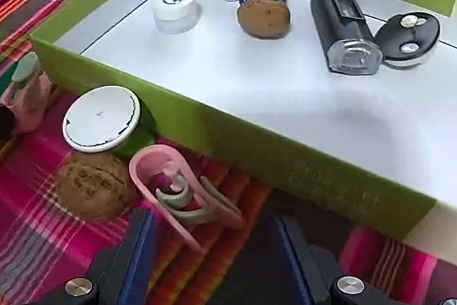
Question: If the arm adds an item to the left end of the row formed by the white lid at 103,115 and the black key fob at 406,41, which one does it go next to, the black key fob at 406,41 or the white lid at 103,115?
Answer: the white lid

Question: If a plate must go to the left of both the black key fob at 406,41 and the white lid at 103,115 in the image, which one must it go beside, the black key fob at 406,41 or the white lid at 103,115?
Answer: the white lid

